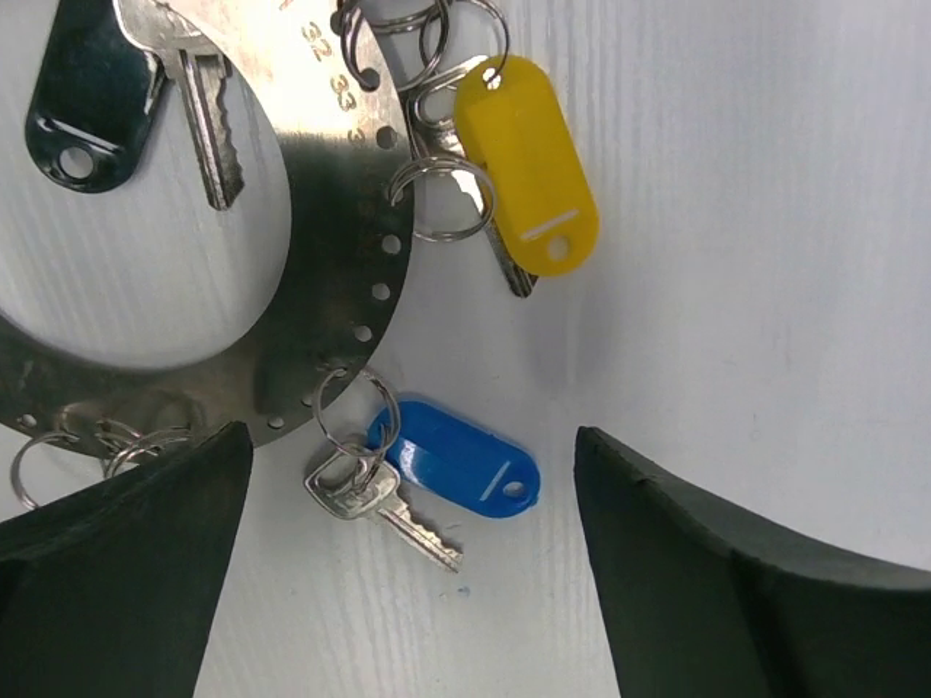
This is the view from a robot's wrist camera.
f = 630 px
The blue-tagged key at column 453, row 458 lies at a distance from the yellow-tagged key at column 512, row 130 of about 83 mm.
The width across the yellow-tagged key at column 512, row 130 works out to 19 mm.
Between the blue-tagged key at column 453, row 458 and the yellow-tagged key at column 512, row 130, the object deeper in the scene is the blue-tagged key.
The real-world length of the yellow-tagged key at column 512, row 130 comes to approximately 49 mm.
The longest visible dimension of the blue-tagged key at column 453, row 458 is 42 mm.
